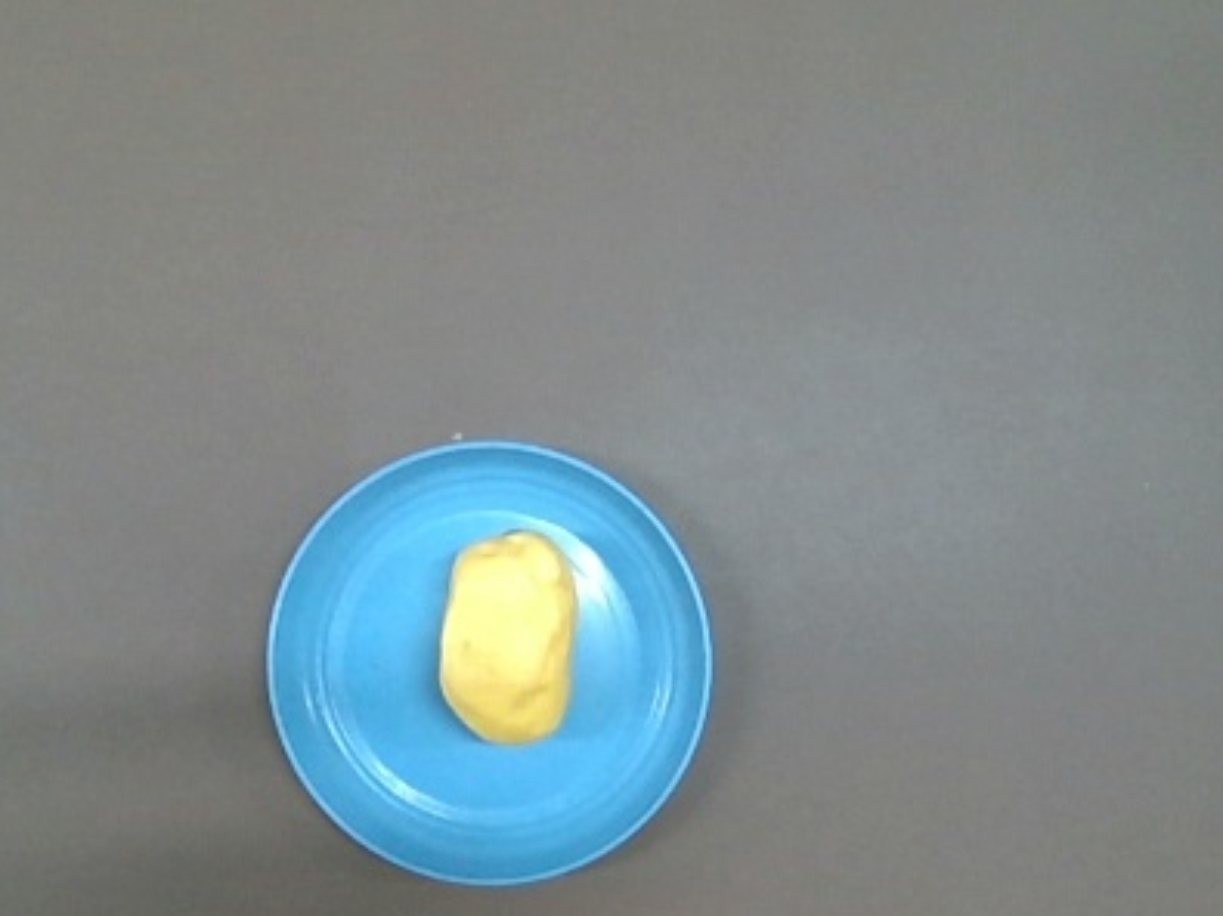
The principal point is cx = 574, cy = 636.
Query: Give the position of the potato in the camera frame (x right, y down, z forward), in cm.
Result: -2.7, 0.1, 50.1
